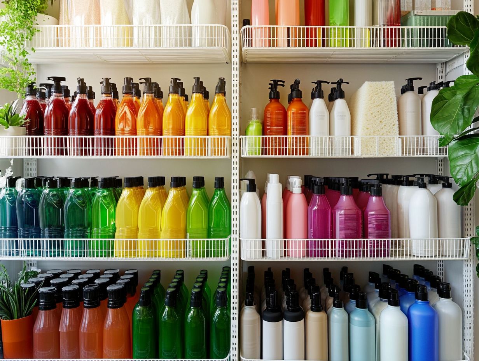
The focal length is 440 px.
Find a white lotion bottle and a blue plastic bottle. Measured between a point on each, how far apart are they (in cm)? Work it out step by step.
White lotion bottle: at (274, 219), depth ≈ 120.1 cm
Blue plastic bottle: at (28, 217), depth ≈ 125.5 cm
Difference in the image plane ≈ 69.2 cm
Depth difference = 125.5 - 120.1 = 5.4 cm
Distance = √(difference in the image plane² + depth difference²) = √(69.2² + 5.4²) = 69.4 cm
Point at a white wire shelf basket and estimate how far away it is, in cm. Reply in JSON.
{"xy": [355, 249], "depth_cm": 120.4}
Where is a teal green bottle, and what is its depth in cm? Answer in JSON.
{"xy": [103, 219], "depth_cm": 126.5}
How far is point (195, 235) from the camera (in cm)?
124.6
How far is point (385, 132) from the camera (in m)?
1.249
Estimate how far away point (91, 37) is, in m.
1.241
